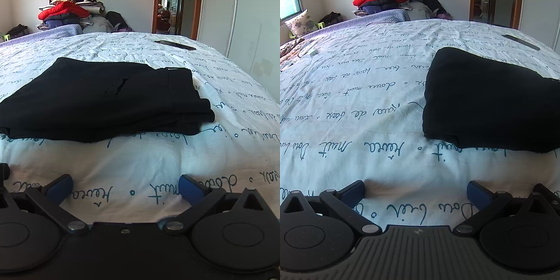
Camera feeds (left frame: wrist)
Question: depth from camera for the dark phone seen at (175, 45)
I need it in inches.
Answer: 21in

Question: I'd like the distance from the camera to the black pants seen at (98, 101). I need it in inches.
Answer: 7in

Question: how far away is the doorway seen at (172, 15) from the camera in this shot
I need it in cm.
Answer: 353cm

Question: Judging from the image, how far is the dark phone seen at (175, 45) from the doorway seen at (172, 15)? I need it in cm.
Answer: 433cm

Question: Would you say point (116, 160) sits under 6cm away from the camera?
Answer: No

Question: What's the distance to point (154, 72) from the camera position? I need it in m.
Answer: 0.25m

